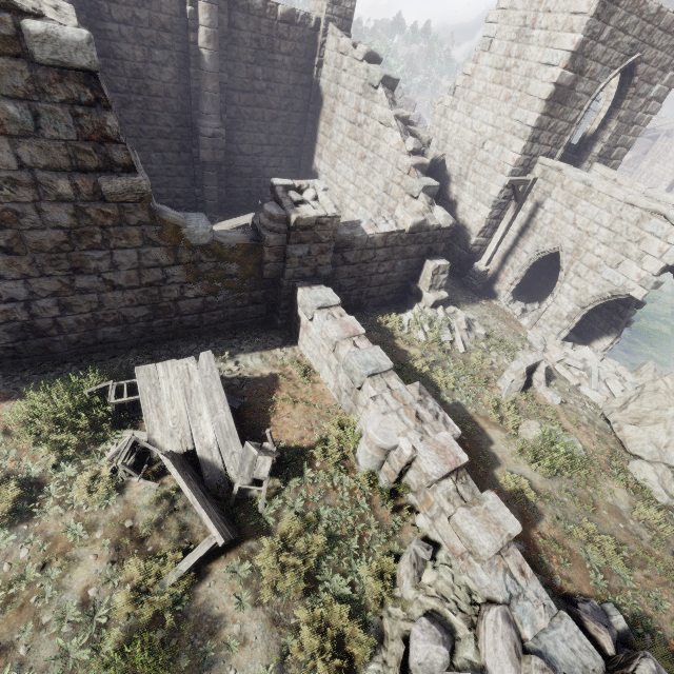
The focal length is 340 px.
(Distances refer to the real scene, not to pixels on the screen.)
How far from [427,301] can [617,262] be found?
602 centimetres

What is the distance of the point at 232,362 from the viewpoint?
8398 mm

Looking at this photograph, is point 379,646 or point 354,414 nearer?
point 379,646

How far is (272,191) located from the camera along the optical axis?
820cm

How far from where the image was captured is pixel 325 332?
7723mm

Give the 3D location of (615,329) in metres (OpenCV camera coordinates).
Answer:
(11.42, -0.32, 13.82)

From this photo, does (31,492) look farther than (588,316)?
No

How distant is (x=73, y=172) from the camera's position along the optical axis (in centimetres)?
551

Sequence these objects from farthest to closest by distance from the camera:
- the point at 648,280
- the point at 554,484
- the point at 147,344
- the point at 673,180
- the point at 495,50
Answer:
the point at 673,180 → the point at 495,50 → the point at 648,280 → the point at 147,344 → the point at 554,484

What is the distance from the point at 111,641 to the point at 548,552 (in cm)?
683

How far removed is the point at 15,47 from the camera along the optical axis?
440 centimetres

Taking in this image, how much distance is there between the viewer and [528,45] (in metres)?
11.7

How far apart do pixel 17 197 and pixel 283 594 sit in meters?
7.39

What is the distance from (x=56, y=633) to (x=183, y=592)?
4.74 feet

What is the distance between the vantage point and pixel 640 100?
12672 millimetres

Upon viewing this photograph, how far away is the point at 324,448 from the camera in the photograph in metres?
6.96

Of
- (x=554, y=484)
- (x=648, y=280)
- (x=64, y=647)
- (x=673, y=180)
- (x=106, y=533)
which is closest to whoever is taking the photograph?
(x=64, y=647)

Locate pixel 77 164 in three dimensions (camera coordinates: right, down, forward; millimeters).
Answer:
(-4219, -2798, 5477)

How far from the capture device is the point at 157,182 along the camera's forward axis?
14406mm

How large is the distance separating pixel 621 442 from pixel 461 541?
6213 mm

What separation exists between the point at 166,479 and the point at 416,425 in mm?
4496

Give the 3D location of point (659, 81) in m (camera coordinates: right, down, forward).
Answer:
(11.87, -9.39, 12.39)

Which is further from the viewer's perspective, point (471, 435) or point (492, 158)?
point (492, 158)
